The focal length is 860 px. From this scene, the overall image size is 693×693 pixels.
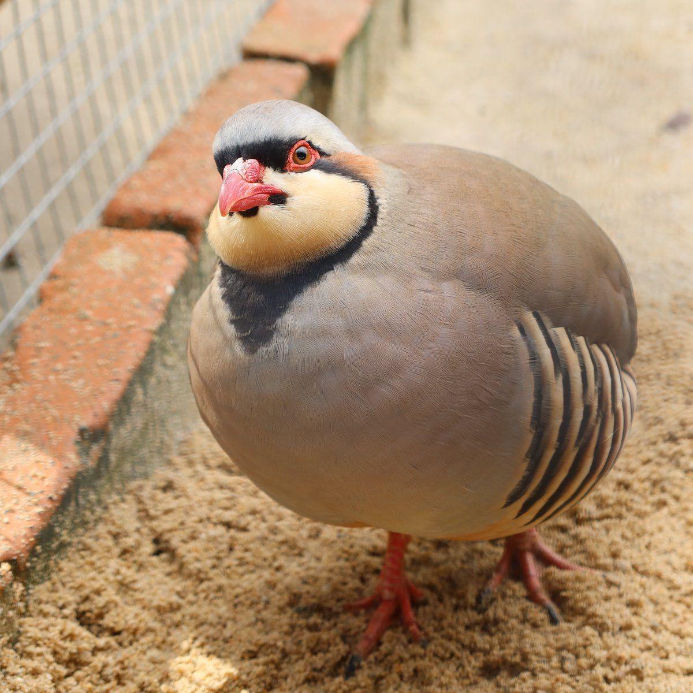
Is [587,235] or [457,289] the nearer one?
[457,289]

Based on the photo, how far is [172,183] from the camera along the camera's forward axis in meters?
3.01

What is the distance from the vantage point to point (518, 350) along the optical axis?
166 cm

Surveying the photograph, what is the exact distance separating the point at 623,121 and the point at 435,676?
121 inches

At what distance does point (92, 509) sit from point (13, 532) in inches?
13.4

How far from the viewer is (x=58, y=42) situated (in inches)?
170

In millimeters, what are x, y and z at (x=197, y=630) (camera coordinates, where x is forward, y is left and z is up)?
(2230, 387, -736)

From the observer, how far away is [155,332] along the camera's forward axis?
255 centimetres

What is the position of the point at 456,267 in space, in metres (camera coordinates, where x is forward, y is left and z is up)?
(1.64, -0.21, 0.15)

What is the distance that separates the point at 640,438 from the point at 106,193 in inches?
94.9

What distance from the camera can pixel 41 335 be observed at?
8.21 ft

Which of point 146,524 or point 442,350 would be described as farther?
point 146,524

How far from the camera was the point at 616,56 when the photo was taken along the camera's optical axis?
481 centimetres

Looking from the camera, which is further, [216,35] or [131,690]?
[216,35]

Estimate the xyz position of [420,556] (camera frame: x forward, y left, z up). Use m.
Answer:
(2.48, -0.21, -0.60)

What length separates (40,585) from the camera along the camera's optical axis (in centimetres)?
215

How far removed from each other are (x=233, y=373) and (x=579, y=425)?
735 millimetres

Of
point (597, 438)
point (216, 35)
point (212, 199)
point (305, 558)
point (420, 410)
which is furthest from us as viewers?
point (216, 35)

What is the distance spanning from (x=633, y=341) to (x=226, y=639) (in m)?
1.28

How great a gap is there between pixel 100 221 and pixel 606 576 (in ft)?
6.81

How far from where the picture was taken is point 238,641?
221 cm

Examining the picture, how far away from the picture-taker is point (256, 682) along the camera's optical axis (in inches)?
83.0

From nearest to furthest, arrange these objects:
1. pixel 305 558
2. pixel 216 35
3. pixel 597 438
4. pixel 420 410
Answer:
1. pixel 420 410
2. pixel 597 438
3. pixel 305 558
4. pixel 216 35
